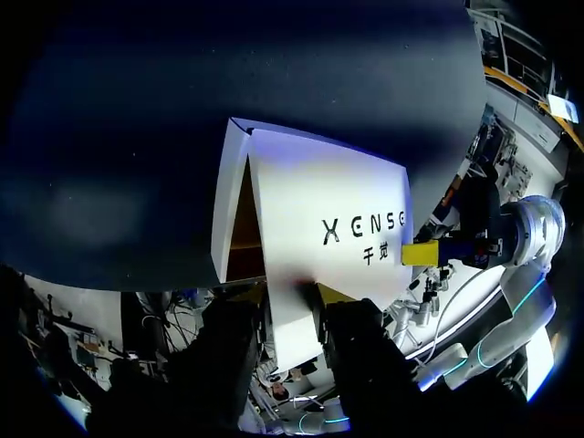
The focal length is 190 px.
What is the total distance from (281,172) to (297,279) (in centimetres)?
6.0

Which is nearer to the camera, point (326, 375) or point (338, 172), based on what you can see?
point (338, 172)

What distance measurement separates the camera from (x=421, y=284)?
10.641ft

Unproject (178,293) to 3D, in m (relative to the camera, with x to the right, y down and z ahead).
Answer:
(-0.717, 0.493, 0.973)

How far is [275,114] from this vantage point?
0.445ft

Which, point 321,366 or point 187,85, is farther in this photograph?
point 321,366

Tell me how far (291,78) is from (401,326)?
60.67 inches

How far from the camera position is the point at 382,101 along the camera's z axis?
0.169 m

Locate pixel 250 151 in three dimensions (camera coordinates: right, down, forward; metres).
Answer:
(-0.022, -0.033, 0.095)

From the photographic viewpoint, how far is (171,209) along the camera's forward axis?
14.2cm

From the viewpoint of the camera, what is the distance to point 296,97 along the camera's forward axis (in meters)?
0.132

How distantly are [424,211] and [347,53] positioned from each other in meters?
0.515

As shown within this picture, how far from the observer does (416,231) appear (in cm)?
56.7

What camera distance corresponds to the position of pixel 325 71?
126 millimetres

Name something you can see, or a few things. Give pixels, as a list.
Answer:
- white tray wall (224,220)

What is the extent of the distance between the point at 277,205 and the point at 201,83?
9.8cm

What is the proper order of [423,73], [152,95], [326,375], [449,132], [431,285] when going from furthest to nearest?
[326,375], [431,285], [449,132], [423,73], [152,95]

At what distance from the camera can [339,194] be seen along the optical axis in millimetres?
128
